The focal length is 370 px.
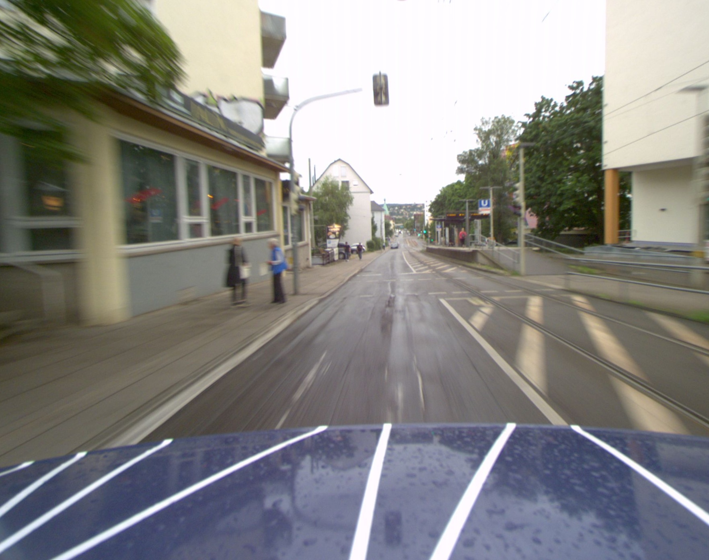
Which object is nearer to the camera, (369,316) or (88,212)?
(88,212)

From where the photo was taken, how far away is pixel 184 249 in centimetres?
959

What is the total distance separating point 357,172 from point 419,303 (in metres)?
59.5

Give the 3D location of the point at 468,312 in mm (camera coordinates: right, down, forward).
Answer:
(2752, 744, 8585)

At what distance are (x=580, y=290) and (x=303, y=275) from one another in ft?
40.2

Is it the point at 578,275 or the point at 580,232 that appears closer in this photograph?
the point at 578,275

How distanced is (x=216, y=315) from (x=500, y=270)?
41.4 ft

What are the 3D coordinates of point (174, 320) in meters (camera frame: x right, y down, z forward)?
(-3.68, 0.80, 8.16)

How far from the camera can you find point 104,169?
6797mm

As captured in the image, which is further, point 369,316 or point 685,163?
point 685,163

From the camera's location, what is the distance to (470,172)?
49.2 meters

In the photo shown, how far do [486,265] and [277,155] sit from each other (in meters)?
12.0

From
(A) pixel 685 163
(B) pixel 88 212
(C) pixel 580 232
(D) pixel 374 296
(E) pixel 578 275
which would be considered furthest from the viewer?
(C) pixel 580 232

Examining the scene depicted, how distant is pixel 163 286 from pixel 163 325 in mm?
1225

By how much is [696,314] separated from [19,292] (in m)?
12.7

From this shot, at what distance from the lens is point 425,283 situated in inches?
581

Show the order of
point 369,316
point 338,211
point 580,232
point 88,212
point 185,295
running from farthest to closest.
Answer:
point 338,211 > point 580,232 > point 185,295 > point 369,316 > point 88,212

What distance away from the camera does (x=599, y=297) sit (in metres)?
9.60

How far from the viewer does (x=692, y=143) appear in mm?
18037

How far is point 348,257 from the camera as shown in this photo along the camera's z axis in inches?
1251

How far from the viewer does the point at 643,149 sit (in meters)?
20.5

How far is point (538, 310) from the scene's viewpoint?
27.0 ft

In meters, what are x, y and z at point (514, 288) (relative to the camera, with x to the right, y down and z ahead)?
(5.54, 0.26, 12.12)
